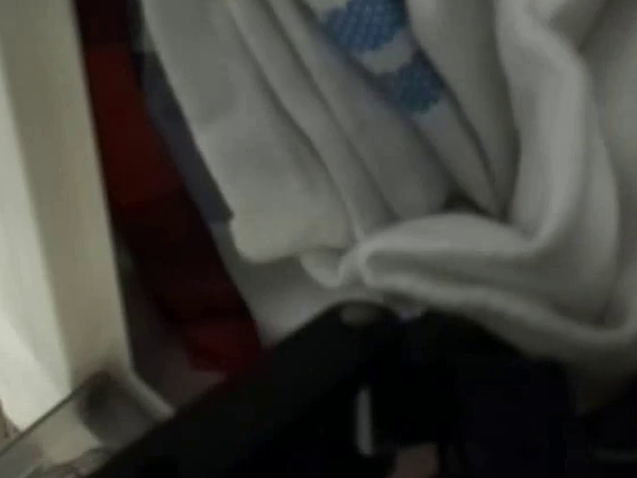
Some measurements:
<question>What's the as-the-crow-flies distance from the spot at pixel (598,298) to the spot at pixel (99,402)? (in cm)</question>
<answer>About 11.5cm.</answer>
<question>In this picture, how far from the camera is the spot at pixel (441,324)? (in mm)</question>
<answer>The depth is 125mm.</answer>
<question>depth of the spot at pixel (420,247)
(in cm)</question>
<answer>Estimated at 12.9cm.</answer>
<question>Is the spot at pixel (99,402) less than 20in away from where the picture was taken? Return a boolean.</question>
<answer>true</answer>
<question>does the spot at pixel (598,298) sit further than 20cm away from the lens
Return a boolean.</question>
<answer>false</answer>
